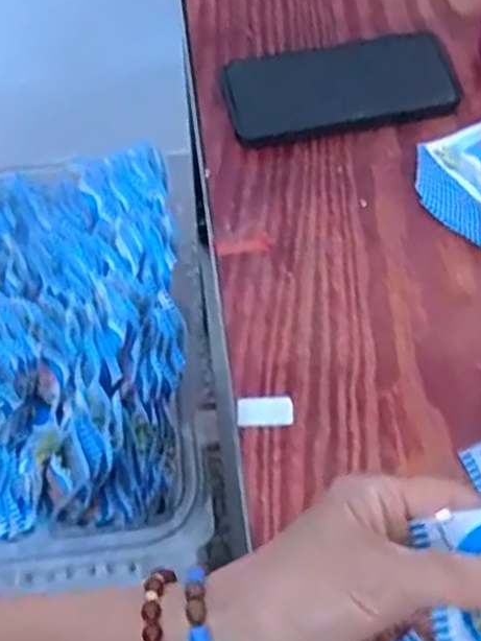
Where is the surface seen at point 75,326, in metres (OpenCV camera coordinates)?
(-0.122, 0.004, 0.597)

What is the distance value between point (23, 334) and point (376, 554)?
34.6 cm

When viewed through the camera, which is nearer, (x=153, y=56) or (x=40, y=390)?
(x=40, y=390)

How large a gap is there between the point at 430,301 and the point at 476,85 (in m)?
0.203

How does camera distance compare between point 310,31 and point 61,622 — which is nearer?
point 61,622

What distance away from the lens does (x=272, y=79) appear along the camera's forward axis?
24.09 inches

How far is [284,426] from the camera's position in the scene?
0.474 m

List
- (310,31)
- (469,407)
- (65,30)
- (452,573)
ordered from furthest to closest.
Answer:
(65,30) > (310,31) > (469,407) > (452,573)

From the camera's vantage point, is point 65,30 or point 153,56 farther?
point 153,56

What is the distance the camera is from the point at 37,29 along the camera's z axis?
44.11 inches

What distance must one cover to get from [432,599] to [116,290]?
1.168 ft

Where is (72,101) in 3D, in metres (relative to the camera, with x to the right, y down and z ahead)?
(-0.269, -0.350, 1.286)

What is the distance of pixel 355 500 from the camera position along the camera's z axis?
0.328 metres

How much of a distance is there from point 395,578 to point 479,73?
0.437 metres

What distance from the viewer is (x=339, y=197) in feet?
1.846

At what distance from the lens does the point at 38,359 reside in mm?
578

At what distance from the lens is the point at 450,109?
0.591 m

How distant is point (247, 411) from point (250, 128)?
218 millimetres

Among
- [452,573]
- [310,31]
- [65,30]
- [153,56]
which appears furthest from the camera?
[153,56]

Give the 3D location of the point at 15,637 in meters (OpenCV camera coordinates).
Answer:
(-0.088, 0.123, 0.315)

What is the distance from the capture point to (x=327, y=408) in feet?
1.575

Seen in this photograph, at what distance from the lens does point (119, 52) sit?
123.0cm

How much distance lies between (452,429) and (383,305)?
0.089m
